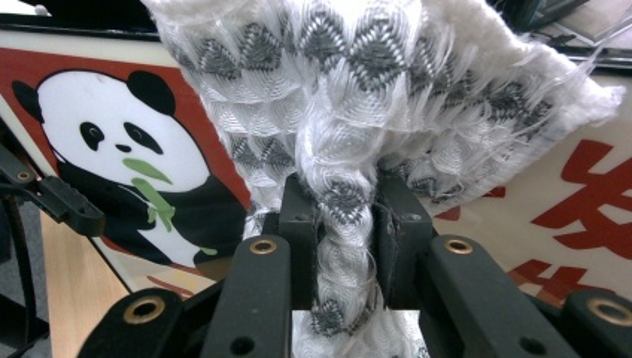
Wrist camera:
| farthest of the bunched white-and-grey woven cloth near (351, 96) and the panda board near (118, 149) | the panda board |
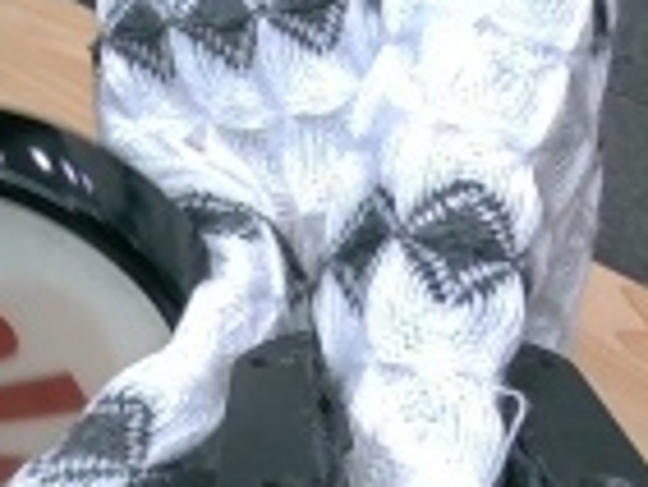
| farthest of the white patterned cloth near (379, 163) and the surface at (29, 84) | the surface at (29, 84) |
